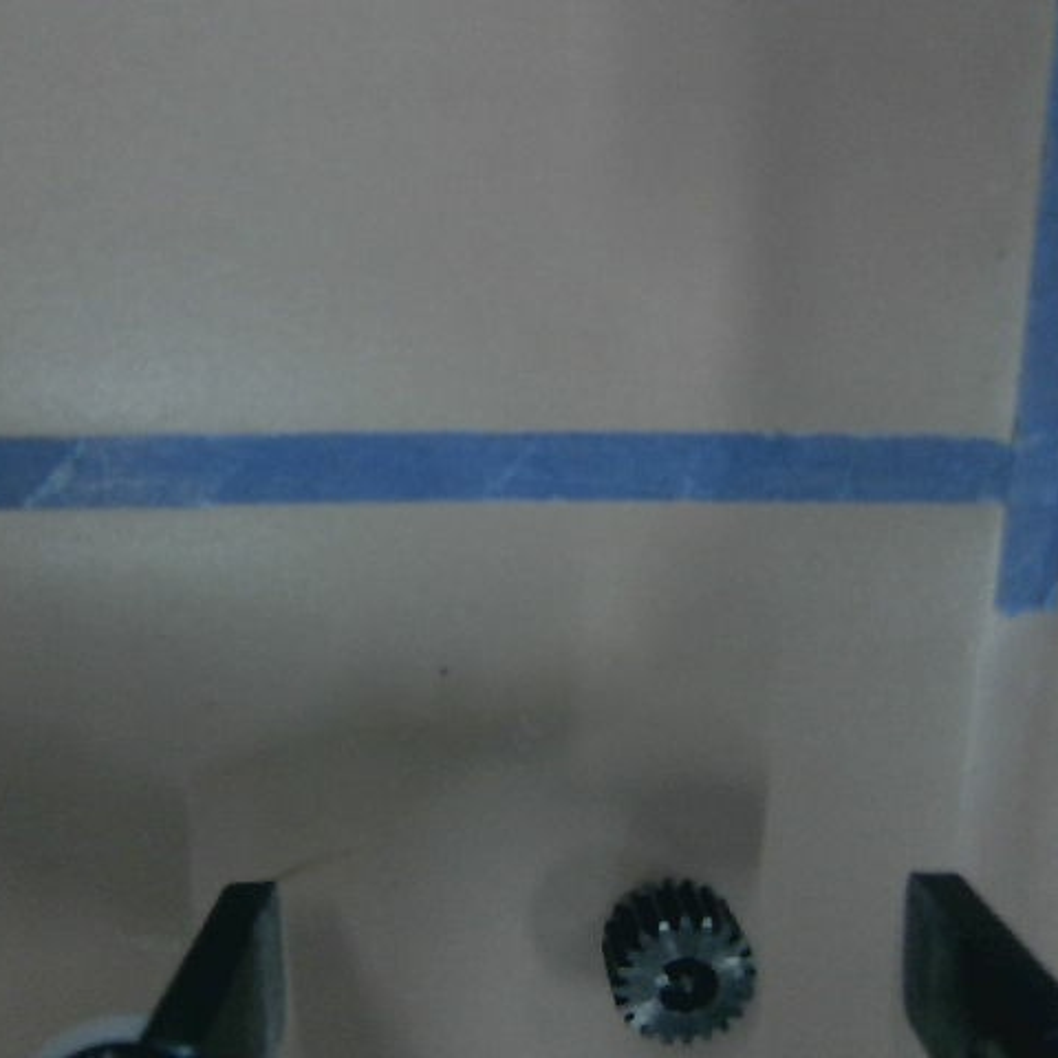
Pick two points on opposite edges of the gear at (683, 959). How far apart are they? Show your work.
Actual size ≈ 2.2 cm
Edges: (609, 978), (748, 943)
Size in the image = √((748 − 609)² + (978 − 943)²) = 143 px
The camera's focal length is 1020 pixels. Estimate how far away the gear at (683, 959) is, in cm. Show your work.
Depth = focal length × actual size / size in the image = 1020 × 2.2 / 143 = 15.7 cm
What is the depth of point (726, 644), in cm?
15.2
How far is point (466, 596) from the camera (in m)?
0.148
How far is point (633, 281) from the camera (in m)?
0.140
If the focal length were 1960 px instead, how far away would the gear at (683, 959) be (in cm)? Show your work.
Depth = focal length × actual size / size in the image = 1960 × 2.2 / 143 = 30.2 cm
